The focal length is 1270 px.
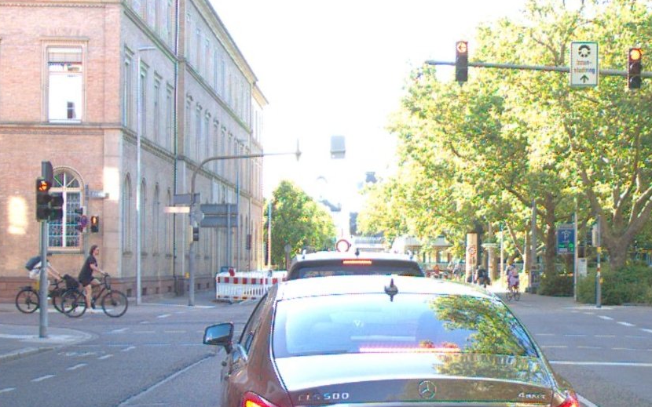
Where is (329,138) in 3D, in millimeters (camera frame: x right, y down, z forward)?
(151, -2344, 47987)

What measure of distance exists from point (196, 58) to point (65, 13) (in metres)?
16.8

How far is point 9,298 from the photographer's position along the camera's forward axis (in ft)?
146

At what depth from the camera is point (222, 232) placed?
7356 cm

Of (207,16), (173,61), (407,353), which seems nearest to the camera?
(407,353)

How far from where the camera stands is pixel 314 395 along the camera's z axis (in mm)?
5659

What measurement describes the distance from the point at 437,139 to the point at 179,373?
54.5 metres

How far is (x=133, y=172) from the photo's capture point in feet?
155

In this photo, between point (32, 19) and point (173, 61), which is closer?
point (32, 19)

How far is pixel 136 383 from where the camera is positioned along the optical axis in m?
16.8

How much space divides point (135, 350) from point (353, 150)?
2554 cm

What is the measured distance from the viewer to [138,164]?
148 feet

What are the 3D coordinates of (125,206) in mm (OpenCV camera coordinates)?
(-7277, 124, 46745)

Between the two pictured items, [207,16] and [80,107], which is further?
[207,16]

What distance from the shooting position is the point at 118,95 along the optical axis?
44.8 metres

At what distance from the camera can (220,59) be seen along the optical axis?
70.2 m

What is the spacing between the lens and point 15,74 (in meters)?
45.0

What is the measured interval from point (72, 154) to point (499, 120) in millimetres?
28579

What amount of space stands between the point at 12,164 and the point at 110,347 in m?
22.2

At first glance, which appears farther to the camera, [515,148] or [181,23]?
[515,148]

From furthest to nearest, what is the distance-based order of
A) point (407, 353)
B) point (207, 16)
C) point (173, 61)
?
point (207, 16)
point (173, 61)
point (407, 353)

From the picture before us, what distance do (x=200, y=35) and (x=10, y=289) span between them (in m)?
22.2

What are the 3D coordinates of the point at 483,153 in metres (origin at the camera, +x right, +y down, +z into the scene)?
(8.53, -2.58, 68.44)
